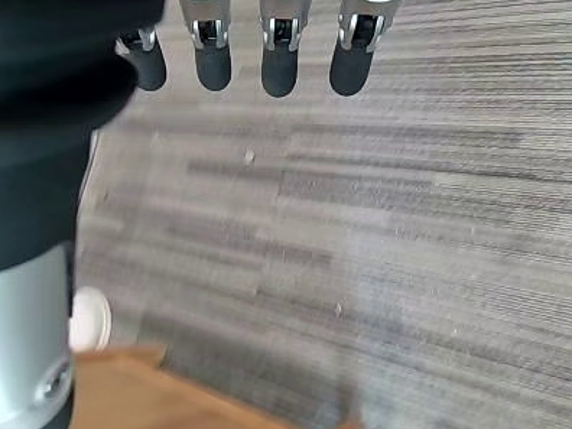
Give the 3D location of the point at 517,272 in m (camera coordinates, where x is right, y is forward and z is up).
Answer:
(0.264, 0.559, -0.065)

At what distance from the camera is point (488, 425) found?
0.545 m

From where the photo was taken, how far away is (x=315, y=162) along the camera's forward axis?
68.4cm

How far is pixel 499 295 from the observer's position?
562 millimetres

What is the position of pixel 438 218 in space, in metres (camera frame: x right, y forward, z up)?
(0.191, 0.601, -0.004)

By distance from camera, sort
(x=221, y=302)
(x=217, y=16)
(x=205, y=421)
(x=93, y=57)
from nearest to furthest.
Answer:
(x=93, y=57), (x=217, y=16), (x=205, y=421), (x=221, y=302)

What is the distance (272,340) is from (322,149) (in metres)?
0.286

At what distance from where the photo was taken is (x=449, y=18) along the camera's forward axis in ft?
2.099

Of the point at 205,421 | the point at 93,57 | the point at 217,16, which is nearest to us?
the point at 93,57

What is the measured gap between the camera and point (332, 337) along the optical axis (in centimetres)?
62.8

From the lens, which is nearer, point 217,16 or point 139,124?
point 217,16

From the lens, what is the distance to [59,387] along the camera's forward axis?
81mm

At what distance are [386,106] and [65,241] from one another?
2.057ft

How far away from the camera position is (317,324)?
2.100 ft

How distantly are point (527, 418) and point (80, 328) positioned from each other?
2.225 ft

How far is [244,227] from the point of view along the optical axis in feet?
2.345

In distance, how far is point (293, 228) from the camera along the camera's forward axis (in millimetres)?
679

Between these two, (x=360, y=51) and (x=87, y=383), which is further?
(x=87, y=383)

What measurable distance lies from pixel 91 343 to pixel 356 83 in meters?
0.756

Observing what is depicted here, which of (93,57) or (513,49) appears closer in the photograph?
(93,57)

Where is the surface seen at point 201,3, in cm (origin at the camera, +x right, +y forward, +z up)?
(-2.6, 13.6, 6.5)

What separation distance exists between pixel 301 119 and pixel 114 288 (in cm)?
44.2

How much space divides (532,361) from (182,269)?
491mm
